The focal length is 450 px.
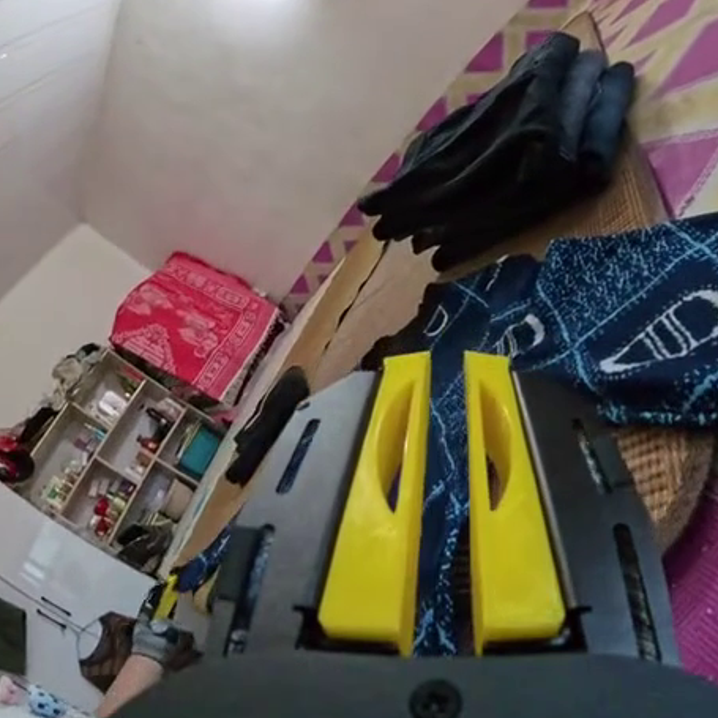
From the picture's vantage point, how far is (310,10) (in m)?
1.91

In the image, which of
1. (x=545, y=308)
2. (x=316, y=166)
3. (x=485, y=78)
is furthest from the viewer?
(x=316, y=166)

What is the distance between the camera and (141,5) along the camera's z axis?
82.41 inches

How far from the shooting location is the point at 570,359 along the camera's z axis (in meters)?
0.30

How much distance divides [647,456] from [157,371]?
137.13 inches

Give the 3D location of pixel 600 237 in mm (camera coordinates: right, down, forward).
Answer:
(204, -107, 337)

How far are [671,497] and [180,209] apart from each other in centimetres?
374.3

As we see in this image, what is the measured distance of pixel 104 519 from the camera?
9.411 feet

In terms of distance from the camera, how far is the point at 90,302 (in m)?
3.62

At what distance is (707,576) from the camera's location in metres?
0.14

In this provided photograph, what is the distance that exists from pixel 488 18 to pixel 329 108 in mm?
1009

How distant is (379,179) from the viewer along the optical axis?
8.152 feet

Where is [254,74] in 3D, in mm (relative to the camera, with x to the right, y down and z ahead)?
(-666, -1620, 2297)

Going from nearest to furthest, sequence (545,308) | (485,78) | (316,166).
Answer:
(545,308) → (485,78) → (316,166)

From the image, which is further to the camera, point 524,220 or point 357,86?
point 357,86

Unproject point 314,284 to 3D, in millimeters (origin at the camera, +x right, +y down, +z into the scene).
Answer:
(-346, -561, 3399)

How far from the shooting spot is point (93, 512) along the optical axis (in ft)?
9.56

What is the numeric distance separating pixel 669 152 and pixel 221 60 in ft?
8.94

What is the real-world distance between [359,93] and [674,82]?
213.1cm

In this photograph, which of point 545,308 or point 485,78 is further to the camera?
point 485,78

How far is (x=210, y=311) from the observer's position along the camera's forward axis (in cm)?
348.7

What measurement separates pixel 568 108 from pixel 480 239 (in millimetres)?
199

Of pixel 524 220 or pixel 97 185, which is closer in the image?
pixel 524 220
